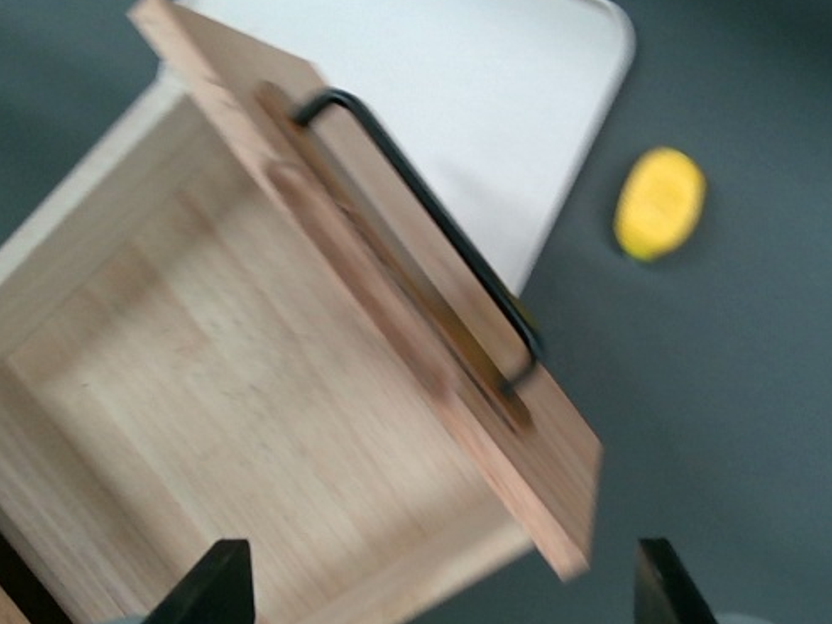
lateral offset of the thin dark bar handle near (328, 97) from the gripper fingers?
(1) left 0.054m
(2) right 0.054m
(1) left 0.054m
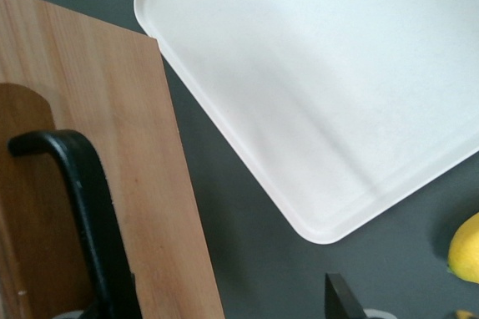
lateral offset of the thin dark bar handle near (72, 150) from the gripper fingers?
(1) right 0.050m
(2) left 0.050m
(2) left 0.050m
